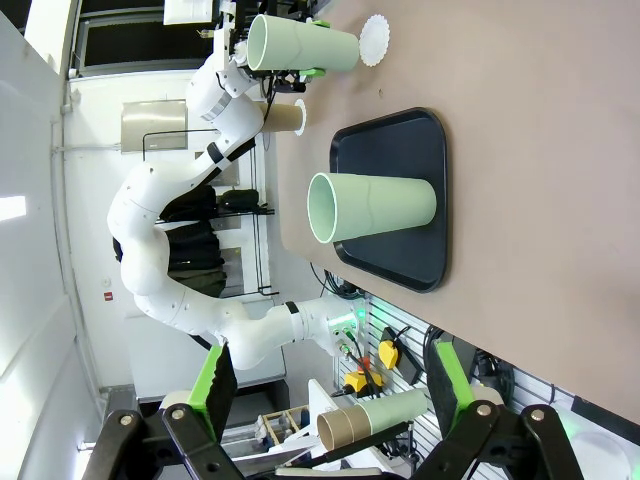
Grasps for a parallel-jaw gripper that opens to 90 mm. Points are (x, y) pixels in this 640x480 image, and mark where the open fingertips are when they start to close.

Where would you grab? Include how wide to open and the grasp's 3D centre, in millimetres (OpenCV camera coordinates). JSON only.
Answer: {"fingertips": [[344, 168], [354, 241]], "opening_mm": 90, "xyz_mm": [33, -54, 434]}

